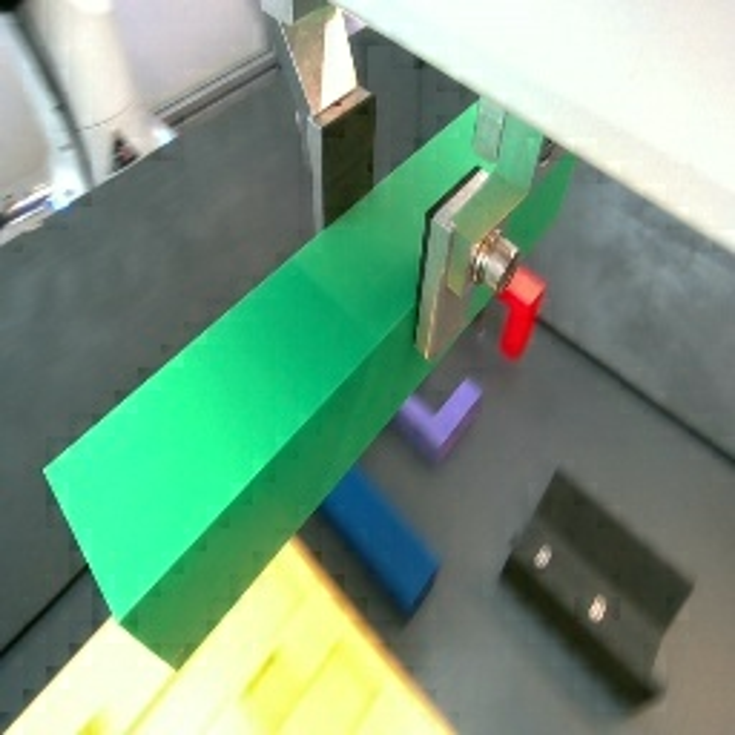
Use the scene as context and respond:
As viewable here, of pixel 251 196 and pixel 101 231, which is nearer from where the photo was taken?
pixel 101 231

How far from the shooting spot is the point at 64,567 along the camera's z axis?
388 millimetres

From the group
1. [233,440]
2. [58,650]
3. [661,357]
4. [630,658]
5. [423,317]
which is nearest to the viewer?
[233,440]

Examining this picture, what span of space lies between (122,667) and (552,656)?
12.86 inches

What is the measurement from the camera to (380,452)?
1.494ft

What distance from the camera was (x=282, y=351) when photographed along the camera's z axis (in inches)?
5.40

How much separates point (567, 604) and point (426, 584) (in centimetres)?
10.5

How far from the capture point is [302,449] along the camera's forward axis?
13.1cm

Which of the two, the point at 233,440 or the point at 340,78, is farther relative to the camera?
the point at 340,78

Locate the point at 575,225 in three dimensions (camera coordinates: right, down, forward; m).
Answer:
(0.249, -0.125, 0.513)

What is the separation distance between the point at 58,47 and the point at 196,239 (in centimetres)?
19.0

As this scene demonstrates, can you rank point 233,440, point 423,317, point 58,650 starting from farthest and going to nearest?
point 58,650 > point 423,317 > point 233,440

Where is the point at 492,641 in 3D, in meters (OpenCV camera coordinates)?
(0.110, 0.167, 0.366)

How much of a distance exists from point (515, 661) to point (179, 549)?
13.20 inches

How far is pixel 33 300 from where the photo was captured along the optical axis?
377mm

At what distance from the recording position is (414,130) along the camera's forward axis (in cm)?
62.0

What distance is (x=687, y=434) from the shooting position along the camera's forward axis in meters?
0.458

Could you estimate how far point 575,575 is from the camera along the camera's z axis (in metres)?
0.384

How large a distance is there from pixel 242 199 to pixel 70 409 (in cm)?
22.5

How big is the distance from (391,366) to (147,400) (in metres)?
0.076

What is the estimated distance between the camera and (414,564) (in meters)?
0.362

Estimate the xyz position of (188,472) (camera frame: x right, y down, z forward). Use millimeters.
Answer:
(-45, 20, 118)

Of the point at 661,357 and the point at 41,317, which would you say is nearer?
the point at 41,317
